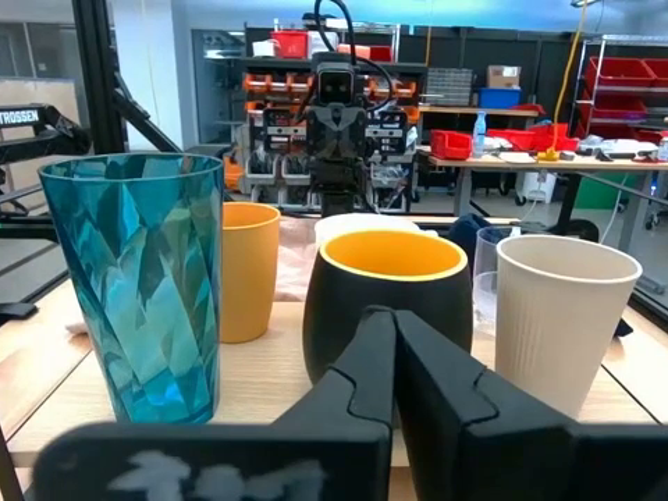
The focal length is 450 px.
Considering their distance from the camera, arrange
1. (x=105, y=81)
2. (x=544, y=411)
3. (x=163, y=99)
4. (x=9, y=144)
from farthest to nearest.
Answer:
(x=163, y=99) > (x=9, y=144) > (x=105, y=81) > (x=544, y=411)

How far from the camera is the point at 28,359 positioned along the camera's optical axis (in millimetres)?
423

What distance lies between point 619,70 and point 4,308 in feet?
15.465

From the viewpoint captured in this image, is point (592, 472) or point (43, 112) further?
point (43, 112)

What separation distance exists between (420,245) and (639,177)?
321.1cm

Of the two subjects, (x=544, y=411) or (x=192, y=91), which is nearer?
(x=544, y=411)

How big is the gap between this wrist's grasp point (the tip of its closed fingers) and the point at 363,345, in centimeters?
2.7

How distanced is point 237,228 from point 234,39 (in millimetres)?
5358

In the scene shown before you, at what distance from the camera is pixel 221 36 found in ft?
16.452

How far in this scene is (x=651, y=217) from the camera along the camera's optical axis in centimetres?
354.9

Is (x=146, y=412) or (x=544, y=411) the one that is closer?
(x=544, y=411)

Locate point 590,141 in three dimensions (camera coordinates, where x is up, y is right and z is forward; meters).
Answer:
(0.638, 1.500, 2.582)

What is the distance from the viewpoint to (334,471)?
36 millimetres

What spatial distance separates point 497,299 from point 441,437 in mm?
242

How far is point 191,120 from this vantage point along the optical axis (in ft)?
17.060

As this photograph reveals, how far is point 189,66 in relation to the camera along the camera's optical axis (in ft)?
16.569

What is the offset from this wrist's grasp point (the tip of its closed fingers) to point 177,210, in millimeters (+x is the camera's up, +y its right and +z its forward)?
(38, -89, 111)

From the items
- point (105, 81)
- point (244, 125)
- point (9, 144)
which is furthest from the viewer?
point (244, 125)

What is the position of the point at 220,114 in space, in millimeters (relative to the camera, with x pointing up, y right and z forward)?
(1565, -1304, 5247)

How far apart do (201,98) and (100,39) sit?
16.089 feet

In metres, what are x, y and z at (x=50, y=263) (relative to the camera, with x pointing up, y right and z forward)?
(-0.085, -1.821, 2.936)

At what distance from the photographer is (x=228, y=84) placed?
5.146m

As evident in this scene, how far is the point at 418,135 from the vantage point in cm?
233.6

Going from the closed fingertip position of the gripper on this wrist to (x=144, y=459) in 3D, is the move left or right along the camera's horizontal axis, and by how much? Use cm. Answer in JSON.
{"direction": "left", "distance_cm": 2.9}

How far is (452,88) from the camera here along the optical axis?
3808mm

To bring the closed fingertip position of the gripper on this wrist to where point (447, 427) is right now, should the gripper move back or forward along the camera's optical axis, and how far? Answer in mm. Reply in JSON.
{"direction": "back", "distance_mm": 44}

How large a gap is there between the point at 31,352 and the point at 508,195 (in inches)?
176.89
